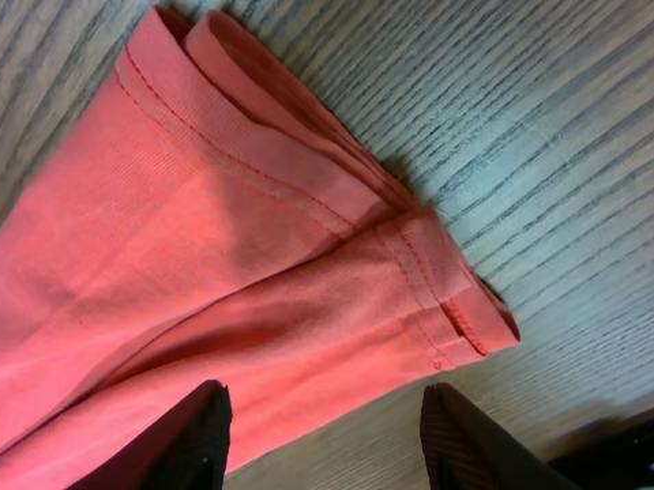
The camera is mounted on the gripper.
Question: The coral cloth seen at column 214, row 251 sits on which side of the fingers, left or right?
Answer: left

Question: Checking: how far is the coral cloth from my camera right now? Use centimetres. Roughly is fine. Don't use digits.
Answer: fifteen centimetres

